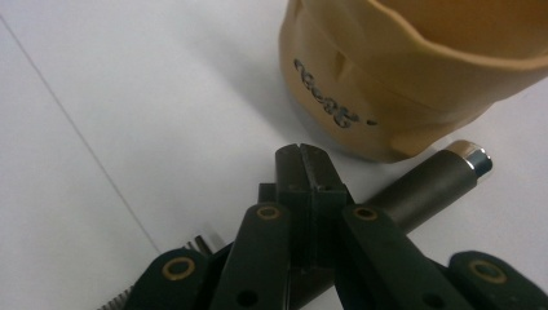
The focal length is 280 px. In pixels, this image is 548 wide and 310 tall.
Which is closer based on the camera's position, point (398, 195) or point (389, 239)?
point (389, 239)

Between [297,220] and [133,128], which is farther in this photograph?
[133,128]

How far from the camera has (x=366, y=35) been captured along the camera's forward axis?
66 mm

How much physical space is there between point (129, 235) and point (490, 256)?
0.129m

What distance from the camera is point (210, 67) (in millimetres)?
147

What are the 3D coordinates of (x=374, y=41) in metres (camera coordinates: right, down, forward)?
(0.024, -0.027, 0.066)

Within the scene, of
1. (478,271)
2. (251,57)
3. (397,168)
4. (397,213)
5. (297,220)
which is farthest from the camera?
(251,57)

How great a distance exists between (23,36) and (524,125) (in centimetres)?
26.5

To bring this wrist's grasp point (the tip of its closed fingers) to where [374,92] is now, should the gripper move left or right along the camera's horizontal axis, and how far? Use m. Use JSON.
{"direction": "right", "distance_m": 0.020}

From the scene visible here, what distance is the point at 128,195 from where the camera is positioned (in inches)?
5.14

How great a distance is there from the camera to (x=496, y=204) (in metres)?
0.122

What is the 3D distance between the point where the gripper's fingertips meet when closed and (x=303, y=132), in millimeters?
29

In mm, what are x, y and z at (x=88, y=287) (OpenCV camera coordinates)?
(-80, 57, 120)

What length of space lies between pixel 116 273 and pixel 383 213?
4.50 inches

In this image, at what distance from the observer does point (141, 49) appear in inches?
6.01

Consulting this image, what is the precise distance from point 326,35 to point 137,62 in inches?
4.52

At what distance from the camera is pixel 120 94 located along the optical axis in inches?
5.73

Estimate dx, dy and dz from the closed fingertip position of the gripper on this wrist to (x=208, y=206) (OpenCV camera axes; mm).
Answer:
(-38, 17, 15)

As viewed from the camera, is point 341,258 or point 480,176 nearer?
point 341,258

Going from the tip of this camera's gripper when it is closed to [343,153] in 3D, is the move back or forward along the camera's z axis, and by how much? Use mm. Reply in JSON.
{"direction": "forward", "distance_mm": 19}

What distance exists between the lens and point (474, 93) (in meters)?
0.065

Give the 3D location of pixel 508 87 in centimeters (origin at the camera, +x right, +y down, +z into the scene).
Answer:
(5.2, -1.5, 6.2)

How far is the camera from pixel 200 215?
12.7cm

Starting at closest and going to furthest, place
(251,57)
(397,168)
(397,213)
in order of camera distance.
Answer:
(397,213) → (397,168) → (251,57)

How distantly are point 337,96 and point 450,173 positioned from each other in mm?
56

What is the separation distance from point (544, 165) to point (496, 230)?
0.038 metres

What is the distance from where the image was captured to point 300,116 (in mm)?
137
